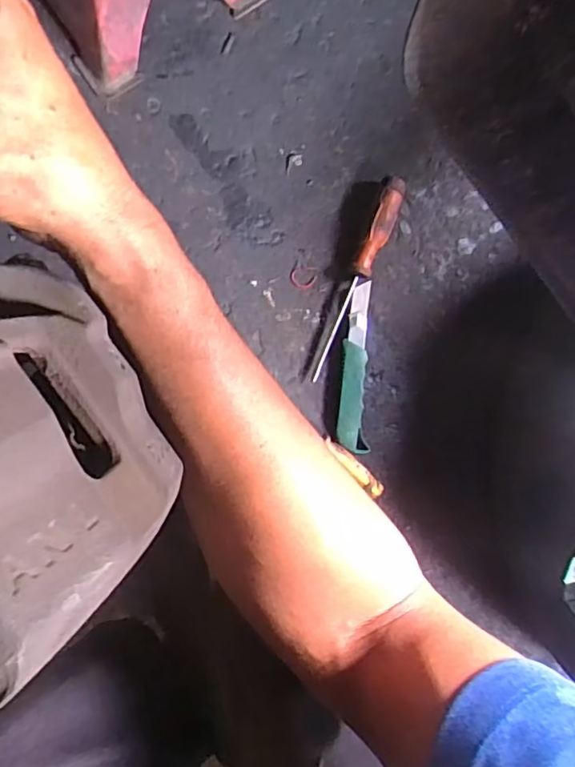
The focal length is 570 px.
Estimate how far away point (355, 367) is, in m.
0.613
